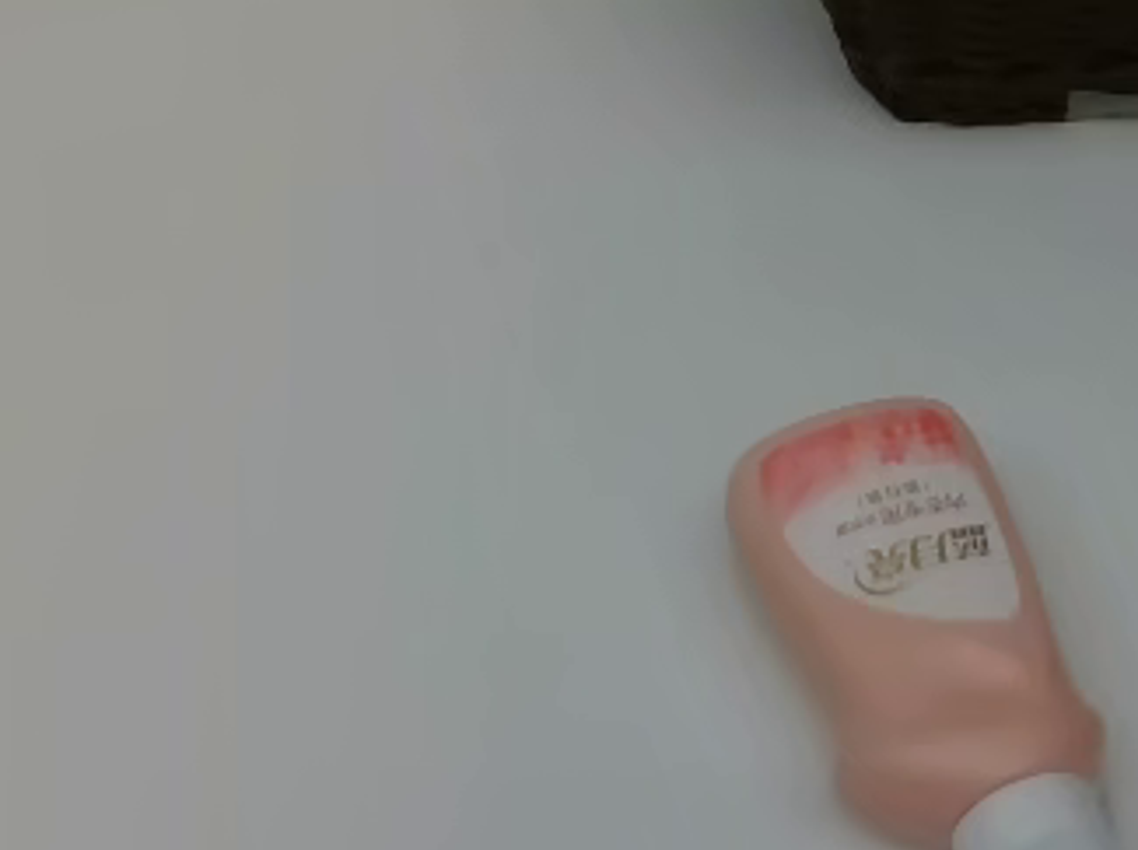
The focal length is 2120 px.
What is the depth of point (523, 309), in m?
0.49
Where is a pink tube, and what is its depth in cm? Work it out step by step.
Pixel: (919, 648)
Opposite edges: (824, 725), (1052, 627)
Size in the image = sqrt((1052 - 824)^2 + (725 - 627)^2) = 248 px
Actual size ≈ 4.8 cm
Depth = focal length * actual size / size in the image = 2120 * 4.8 / 248 = 41.0 cm
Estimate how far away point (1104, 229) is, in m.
0.51
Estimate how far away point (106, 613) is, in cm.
43.5
